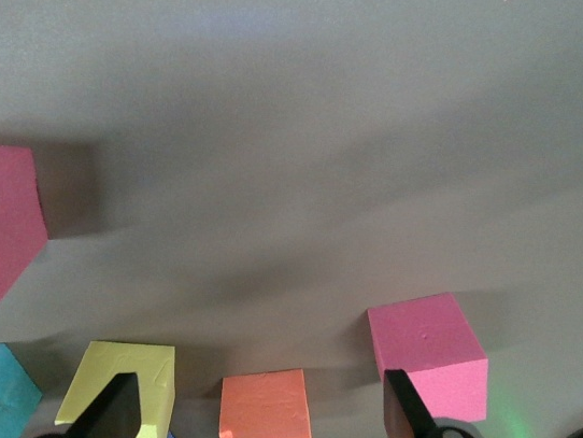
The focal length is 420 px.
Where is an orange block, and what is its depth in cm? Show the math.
Pixel: (266, 422)
Endpoints: (219, 434), (310, 424)
Size in the image = sqrt((310 - 219)**2 + (434 - 424)**2) = 92 px
Actual size ~ 6.2 cm
Depth = focal length * actual size / size in the image = 420 * 6.2 / 92 = 28.3 cm
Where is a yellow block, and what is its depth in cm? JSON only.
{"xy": [156, 386], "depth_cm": 27.3}
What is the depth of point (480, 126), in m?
0.230
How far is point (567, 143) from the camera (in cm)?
23.7
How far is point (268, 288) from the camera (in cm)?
28.1
